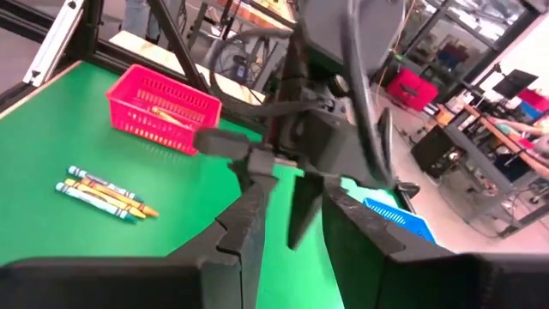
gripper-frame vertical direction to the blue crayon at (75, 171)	down
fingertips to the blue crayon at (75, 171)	12.5 in
